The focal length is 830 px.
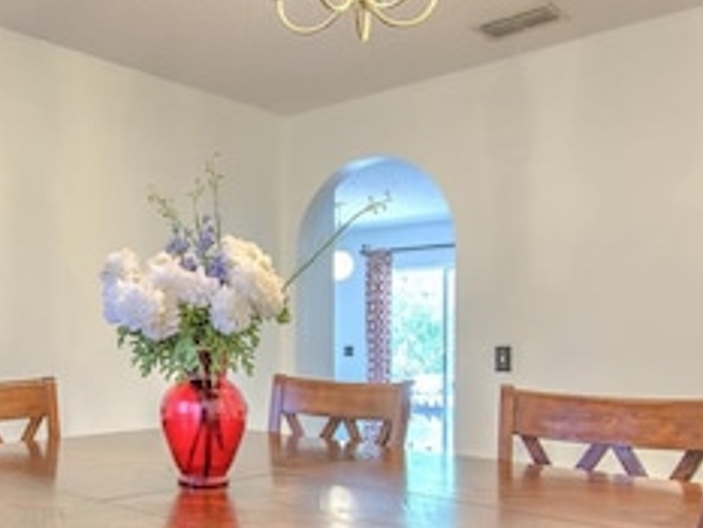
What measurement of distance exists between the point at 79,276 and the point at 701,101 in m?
2.30

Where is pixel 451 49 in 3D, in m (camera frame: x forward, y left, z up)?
(3.56, -0.33, 0.81)

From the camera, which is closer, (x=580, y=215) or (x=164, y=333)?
(x=164, y=333)

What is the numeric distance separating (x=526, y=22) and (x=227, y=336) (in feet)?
7.29

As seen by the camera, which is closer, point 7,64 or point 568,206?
point 7,64

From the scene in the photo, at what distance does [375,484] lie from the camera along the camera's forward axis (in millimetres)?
1644

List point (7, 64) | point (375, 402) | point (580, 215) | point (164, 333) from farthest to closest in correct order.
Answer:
point (580, 215) > point (7, 64) > point (375, 402) > point (164, 333)

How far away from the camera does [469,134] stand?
379 centimetres

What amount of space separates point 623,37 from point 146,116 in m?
1.82

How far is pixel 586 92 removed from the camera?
11.7 ft

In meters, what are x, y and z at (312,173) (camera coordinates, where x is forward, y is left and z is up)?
(4.22, 0.23, 0.43)

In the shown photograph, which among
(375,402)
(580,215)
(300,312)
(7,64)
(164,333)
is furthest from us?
(300,312)

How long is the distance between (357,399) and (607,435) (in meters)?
0.61

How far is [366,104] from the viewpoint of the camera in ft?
13.4

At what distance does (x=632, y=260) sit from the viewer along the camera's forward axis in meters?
3.42

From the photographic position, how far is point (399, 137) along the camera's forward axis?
13.0ft

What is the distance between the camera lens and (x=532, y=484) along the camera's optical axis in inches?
68.3

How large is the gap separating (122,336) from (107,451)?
1.97ft

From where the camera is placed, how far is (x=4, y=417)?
2.02 meters

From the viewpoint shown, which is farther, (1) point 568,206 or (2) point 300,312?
(2) point 300,312

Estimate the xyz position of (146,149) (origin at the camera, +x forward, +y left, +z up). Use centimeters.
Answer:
(357, 90, 50)

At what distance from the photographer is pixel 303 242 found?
430 centimetres

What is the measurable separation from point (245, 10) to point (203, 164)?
975 mm
